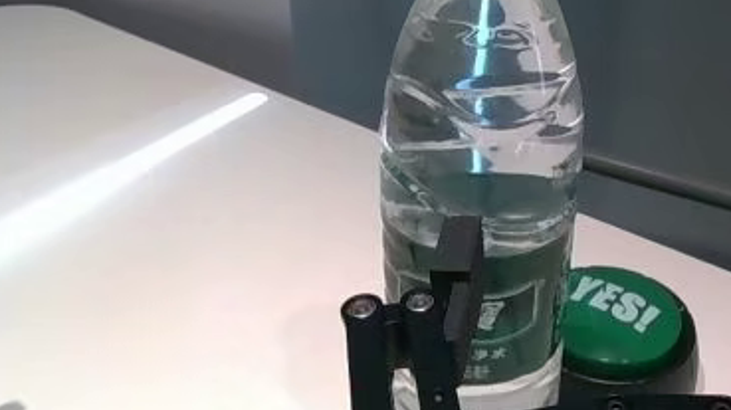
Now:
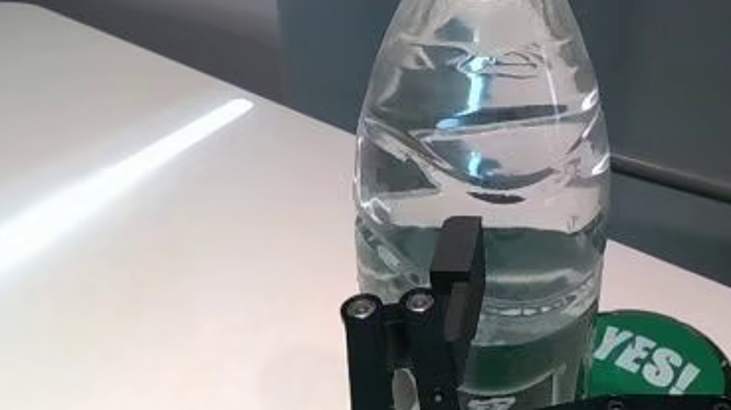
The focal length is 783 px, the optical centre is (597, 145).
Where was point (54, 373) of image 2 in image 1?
[96, 321]
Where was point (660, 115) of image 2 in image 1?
[644, 128]
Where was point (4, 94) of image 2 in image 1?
[38, 86]
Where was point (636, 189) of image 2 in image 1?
[620, 198]
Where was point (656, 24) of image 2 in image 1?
[641, 41]
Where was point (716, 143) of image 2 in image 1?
[696, 155]
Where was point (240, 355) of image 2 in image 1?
[259, 311]
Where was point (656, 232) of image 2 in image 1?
hidden
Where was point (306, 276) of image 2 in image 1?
[316, 247]
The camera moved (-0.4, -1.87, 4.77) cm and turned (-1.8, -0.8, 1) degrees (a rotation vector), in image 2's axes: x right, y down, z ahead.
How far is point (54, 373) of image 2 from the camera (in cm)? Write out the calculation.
Match in image 1: (96, 321)
Lens distortion: small
Corrected for the turn = (96, 321) rotated by (1.8, 0.8, -1) degrees = (117, 302)
Shift in y = 302 - 373 = -71 px
Pixels from centre = 302 - 145 = 157 px
Depth = (focal length * move down - pixels from centre * move ahead) / shift = (783 * (-1.87) - 157 * 4.77) / (-71) = (-1464.21 - 748.89) / (-71) = -2213.1 / (-71) = 31.2 cm
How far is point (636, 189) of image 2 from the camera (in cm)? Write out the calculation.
Match in image 1: (620, 198)
Lens distortion: small
Corrected for the turn = (620, 198) rotated by (1.8, 0.8, -1) degrees = (632, 173)
Shift in y = 173 - 189 = -16 px
Pixels from centre = 173 - 145 = 28 px
Depth = (focal length * move down - pixels from centre * move ahead) / shift = (783 * (-1.87) - 28 * 4.77) / (-16) = (-1464.21 - 133.56) / (-16) = -1597.77 / (-16) = 99.9 cm
